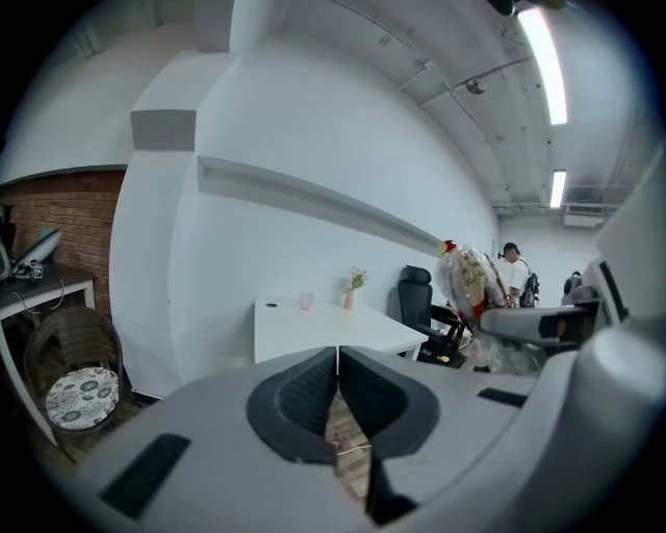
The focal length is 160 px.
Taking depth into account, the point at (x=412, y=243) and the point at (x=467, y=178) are 1.9 m apart.
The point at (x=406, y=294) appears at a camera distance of 1.3 m.
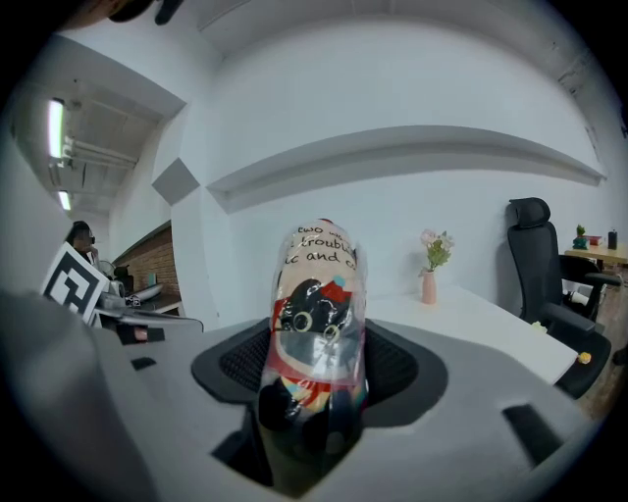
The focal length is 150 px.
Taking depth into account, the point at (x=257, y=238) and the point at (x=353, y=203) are 0.6 m apart.
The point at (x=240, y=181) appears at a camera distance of 0.8 m.
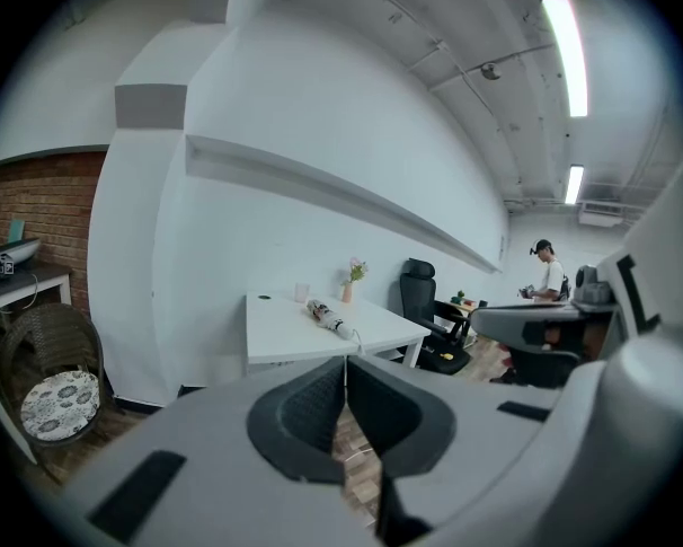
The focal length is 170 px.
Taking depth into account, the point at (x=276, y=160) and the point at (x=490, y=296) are 5.0 m apart.
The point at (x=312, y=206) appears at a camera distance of 1.0 m.
